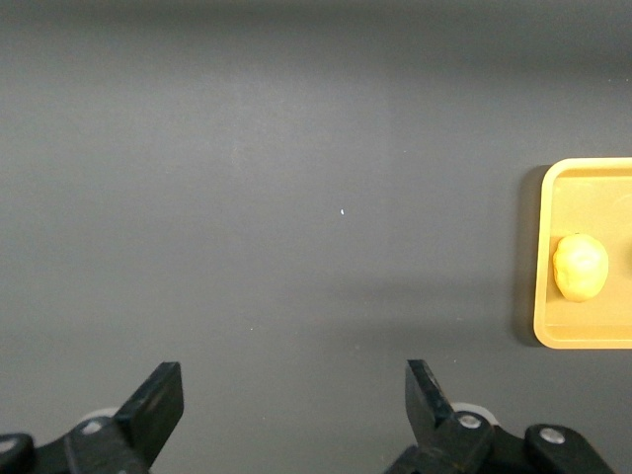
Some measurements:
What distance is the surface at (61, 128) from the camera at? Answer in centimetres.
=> Roughly 54.4 centimetres.
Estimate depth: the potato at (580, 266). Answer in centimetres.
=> Roughly 49.3 centimetres.
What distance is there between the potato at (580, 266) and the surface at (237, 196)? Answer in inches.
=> Roughly 18.5 inches.
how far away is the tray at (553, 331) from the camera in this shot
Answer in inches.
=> Roughly 21.4 inches.
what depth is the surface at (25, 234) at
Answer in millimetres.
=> Roughly 565 millimetres.
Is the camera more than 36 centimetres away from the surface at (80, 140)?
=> Yes.
